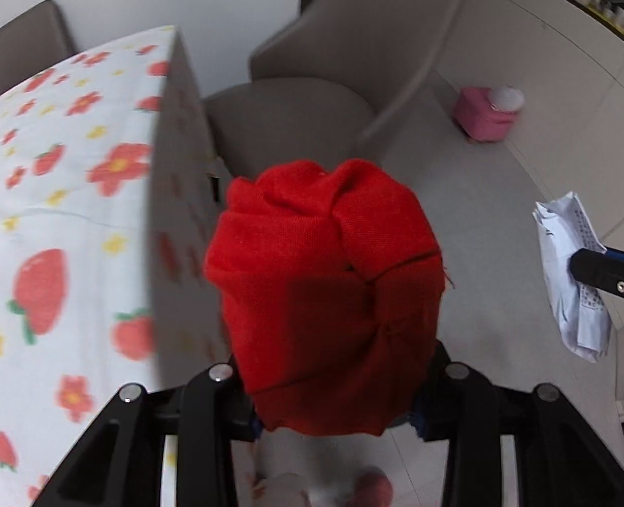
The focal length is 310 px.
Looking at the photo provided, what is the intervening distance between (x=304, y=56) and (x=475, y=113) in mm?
975

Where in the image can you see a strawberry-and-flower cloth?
(34,222)

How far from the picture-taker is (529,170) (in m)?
1.309

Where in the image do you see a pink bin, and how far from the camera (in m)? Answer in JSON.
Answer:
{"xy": [487, 112], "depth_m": 1.221}

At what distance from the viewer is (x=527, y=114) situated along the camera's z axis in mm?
1193

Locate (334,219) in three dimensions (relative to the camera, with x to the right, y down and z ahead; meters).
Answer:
(0.005, -0.008, 0.072)

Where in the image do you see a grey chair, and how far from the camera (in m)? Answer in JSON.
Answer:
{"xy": [337, 100], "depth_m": 0.774}

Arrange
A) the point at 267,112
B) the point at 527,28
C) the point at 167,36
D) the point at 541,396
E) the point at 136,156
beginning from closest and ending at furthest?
the point at 541,396 → the point at 136,156 → the point at 167,36 → the point at 267,112 → the point at 527,28

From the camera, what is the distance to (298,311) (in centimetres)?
6.8

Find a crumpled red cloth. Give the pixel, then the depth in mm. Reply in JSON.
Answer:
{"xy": [325, 292], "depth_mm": 68}

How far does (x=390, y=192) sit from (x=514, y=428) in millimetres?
73

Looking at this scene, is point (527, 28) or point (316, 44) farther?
point (527, 28)

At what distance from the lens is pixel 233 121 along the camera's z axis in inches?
28.02

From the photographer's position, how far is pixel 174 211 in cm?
30.8

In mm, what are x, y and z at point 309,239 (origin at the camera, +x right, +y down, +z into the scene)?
(-1, -3, 69)

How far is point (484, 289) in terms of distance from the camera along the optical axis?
3.338 feet

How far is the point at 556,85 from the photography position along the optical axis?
37.38 inches

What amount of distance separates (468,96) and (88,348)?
1.687 metres

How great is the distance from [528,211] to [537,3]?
107.7 centimetres

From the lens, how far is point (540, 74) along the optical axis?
1.012 metres

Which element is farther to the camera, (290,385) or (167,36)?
(167,36)

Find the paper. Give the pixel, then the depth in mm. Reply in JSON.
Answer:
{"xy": [558, 246], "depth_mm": 128}
